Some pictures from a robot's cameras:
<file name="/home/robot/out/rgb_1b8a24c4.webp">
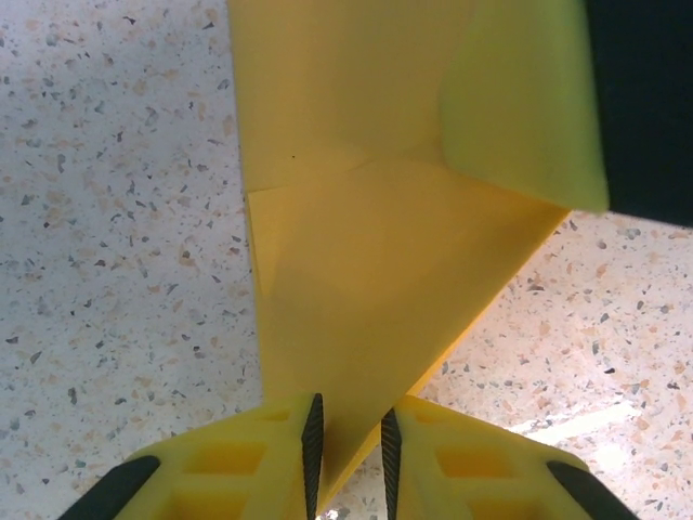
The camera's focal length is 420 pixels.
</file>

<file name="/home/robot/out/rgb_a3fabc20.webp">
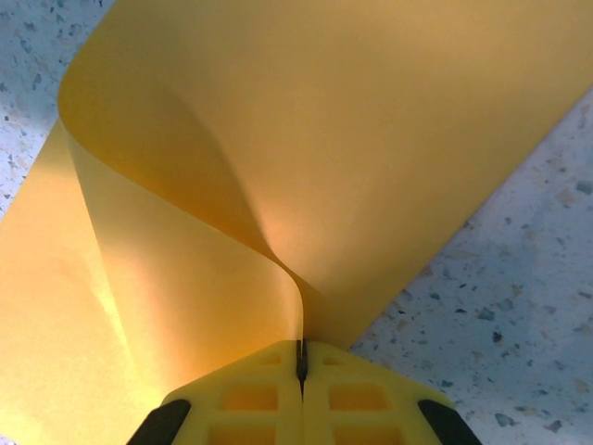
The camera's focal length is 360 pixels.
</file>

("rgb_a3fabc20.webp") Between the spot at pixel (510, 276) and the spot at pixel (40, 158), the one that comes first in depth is the spot at pixel (510, 276).
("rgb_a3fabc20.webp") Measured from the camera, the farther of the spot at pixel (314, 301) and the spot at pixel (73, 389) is the spot at pixel (73, 389).
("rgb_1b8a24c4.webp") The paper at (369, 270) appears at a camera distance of 11.1 cm.
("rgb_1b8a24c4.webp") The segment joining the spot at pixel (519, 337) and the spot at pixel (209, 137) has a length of 9.8 cm.
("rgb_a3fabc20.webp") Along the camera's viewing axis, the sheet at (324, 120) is 7.9 cm out.
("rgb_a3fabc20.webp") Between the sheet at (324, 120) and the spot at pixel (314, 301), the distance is 4.3 cm.
